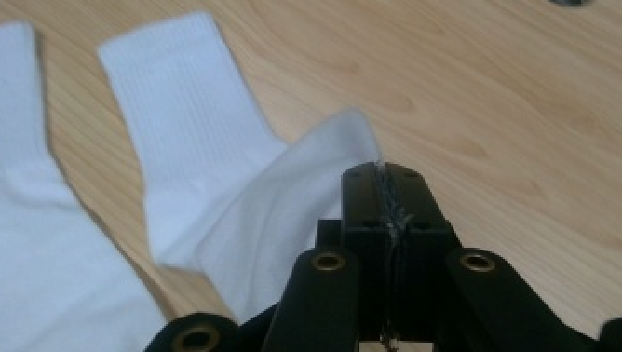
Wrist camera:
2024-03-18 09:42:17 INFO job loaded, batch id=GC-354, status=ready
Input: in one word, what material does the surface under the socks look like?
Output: wood
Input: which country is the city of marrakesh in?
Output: morocco
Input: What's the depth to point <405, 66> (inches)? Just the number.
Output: 10.0
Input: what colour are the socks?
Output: white
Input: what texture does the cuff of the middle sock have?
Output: vertical ribbing
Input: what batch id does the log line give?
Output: the batch id is GC-354.
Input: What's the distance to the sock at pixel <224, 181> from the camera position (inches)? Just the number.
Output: 8.7
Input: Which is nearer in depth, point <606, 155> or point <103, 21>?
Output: point <606, 155>
